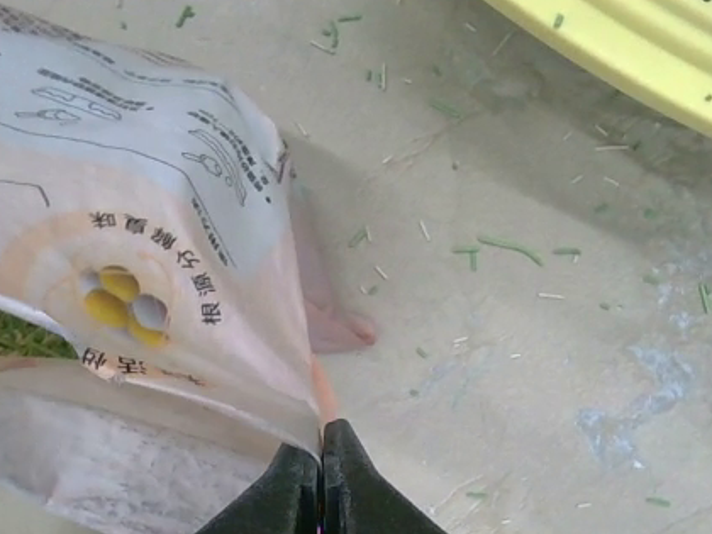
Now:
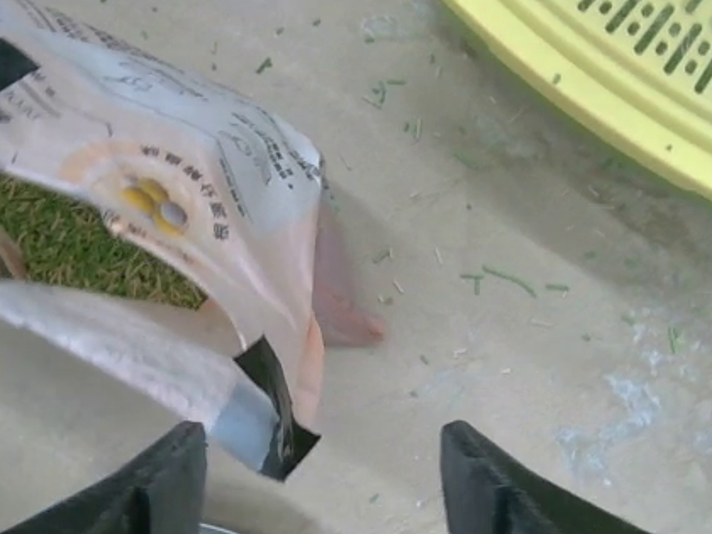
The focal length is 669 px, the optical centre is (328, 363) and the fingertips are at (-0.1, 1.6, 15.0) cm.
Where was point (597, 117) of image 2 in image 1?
[614, 67]
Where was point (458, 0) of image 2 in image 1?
out of view
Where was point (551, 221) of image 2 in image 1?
[554, 172]
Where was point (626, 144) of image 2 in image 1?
[652, 97]
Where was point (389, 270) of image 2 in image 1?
[368, 254]
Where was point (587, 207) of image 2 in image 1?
[595, 150]
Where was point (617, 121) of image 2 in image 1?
[640, 68]
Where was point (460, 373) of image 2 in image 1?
[463, 364]
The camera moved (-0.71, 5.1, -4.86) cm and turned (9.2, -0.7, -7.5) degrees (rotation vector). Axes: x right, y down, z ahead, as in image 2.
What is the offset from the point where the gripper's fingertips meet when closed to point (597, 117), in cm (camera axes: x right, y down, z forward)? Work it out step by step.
Same point in image 1: (614, 67)
Lens distortion: small
Without the rotation = (614, 67) rotated by (-9.2, 0.7, 7.5) degrees = (637, 224)
Parallax in y = 224 - 117 = 107 px
Pixels from centre = 224 - 363 = -139 px
Depth = (focal length * move down - pixels from centre * move ahead) / parallax = (669 * 5.1 - (-139) * (-4.86)) / 107 = (3411.9 - 675.54) / 107 = 2736.36 / 107 = 25.6 cm
Right of the camera ~ 10.4 cm
Down from the camera ~ -9.5 cm
Offset = (right, down, depth) - fingertips = (10.4, -9.5, 25.6) - (-0.1, 1.6, 15.0) = (10.5, -11.1, 10.6) cm
Would the fingertips close on that exact spot? no
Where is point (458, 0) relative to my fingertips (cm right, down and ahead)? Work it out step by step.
Same point in image 1: out of view, so can't triangulate
Depth by eye ~ 26.1 cm
Right of the camera = (x - centre x) * depth / focal length = (458 - 328) * 26.1 / 669 = 5.1 cm
Down from the camera = (y - centre y) * depth / focal length = (0 - 363) * 26.1 / 669 = -14.2 cm
Offset = (right, down, depth) - fingertips = (5.1, -14.2, 26.1) - (-0.1, 1.6, 15.0) = (5.2, -15.8, 11.1) cm
Would the fingertips close on that exact spot? no
